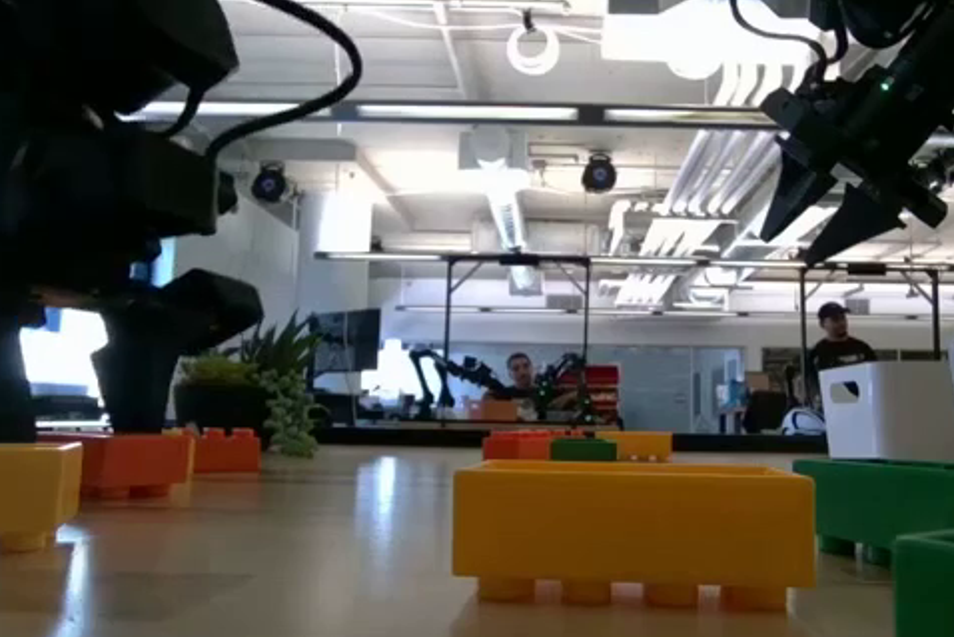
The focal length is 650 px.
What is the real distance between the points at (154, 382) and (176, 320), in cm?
3.1
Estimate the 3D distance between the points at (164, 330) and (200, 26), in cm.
13.7
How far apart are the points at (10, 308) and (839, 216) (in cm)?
53.7
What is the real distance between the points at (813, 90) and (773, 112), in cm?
7.1
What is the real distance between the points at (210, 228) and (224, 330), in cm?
9.8
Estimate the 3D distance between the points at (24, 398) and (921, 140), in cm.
54.0
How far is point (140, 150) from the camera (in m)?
0.253
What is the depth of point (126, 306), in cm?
31.2
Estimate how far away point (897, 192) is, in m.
0.525
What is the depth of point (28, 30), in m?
0.270
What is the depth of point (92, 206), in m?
0.262
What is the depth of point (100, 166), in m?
0.252
